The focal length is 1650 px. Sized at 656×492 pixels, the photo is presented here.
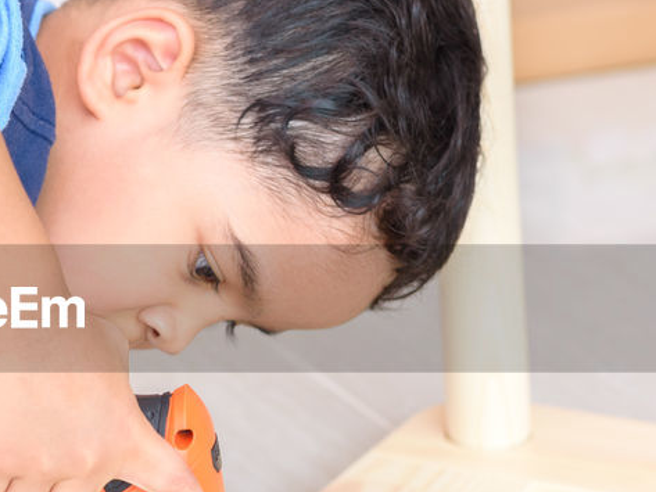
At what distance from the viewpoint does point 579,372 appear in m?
1.41

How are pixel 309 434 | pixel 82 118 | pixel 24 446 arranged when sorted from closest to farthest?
1. pixel 24 446
2. pixel 82 118
3. pixel 309 434

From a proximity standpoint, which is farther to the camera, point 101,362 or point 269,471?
point 269,471

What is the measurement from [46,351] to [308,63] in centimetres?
22

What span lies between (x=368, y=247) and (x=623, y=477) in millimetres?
360

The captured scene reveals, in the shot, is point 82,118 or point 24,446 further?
point 82,118

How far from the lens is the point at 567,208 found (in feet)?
5.63

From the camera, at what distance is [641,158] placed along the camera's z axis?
1.84m

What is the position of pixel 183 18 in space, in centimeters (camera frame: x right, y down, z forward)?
(-8, -12, 88)

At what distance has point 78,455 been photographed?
748 millimetres

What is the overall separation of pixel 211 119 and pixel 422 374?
610 mm

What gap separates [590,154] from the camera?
1850mm

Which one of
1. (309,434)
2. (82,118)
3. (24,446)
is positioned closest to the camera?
(24,446)

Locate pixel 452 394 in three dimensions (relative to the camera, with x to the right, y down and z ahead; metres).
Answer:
(0.09, 0.11, 1.20)

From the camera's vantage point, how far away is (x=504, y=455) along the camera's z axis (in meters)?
1.20

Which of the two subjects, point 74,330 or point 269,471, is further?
point 269,471

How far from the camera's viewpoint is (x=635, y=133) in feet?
6.24

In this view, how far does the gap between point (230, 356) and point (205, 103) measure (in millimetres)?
621

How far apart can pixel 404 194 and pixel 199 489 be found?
20cm

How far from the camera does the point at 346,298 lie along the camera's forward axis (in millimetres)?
915

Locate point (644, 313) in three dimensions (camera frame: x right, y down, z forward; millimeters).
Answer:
(276, 60, 1492)

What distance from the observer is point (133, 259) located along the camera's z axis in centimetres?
86

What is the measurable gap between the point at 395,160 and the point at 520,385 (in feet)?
1.16
